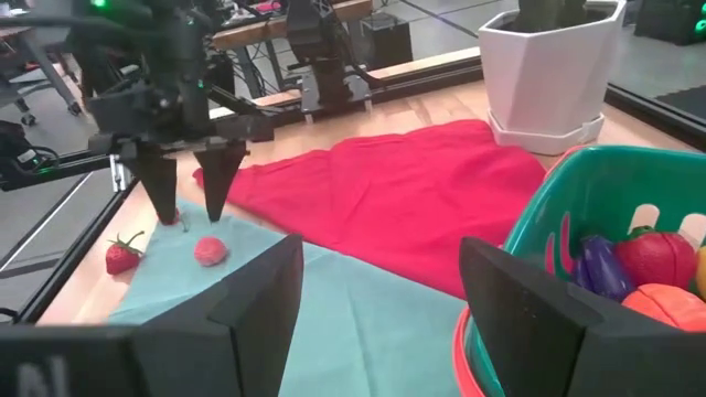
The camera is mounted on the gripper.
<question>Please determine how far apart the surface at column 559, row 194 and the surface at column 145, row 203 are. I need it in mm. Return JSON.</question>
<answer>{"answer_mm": 525}</answer>
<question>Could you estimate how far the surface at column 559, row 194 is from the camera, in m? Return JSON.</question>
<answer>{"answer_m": 0.235}</answer>
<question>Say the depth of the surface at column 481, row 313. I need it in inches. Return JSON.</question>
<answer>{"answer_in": 3.7}</answer>
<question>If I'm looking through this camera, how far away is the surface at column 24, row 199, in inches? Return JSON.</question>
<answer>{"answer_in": 106.5}</answer>
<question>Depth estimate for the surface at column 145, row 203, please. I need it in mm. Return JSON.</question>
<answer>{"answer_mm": 521}</answer>
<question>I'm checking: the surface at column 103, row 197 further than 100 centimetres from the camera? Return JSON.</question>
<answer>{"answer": true}</answer>
